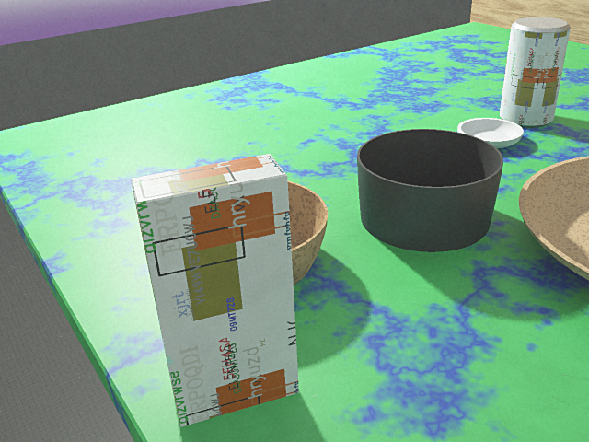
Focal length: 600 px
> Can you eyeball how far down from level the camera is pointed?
30 deg
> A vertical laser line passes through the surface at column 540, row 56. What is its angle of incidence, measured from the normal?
90 deg
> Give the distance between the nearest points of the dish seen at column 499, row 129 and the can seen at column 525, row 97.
0.02 m
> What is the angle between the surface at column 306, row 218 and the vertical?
20 deg
